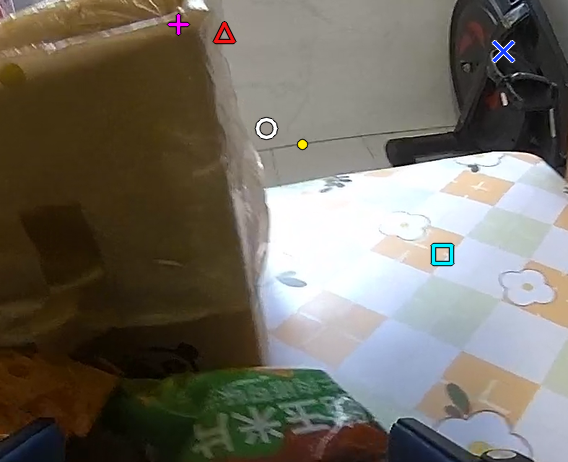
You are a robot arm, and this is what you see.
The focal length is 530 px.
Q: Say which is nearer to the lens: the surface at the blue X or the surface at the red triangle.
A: the surface at the blue X
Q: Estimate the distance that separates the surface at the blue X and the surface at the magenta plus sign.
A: about 0.89 metres
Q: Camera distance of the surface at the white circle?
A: about 1.67 metres
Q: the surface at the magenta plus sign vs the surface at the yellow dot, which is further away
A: the surface at the yellow dot
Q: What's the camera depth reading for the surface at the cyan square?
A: about 0.39 metres
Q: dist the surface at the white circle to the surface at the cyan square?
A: about 1.34 metres
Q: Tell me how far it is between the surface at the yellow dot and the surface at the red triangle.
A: about 0.44 metres
